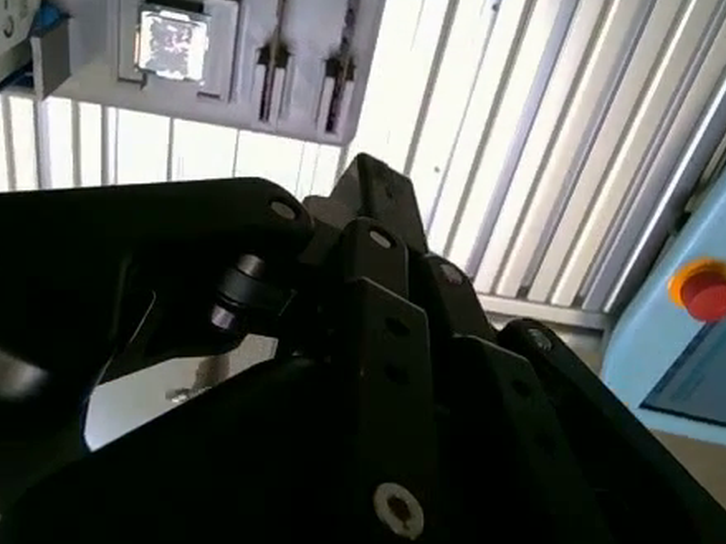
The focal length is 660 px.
Can you tell me whether pixel (x=718, y=237) or pixel (x=238, y=200) is closer to the camera? Reply in plain English.
In the depth comparison of pixel (x=718, y=237) and pixel (x=238, y=200), the closer one is pixel (x=238, y=200).
Can you tell me whether pixel (x=374, y=225) or pixel (x=396, y=374) is closer to the camera? Reply in plain English.
In the depth comparison of pixel (x=374, y=225) and pixel (x=396, y=374), the closer one is pixel (x=396, y=374).
Can you tell me whether pixel (x=381, y=7) or pixel (x=394, y=151) is closer to the camera? Reply in plain English.
In the depth comparison of pixel (x=381, y=7) and pixel (x=394, y=151), the closer one is pixel (x=381, y=7).
How far from the camera would you say pixel (x=399, y=22) is? Reply in plain English.
Pixel (x=399, y=22) is at a depth of 13.3 in.
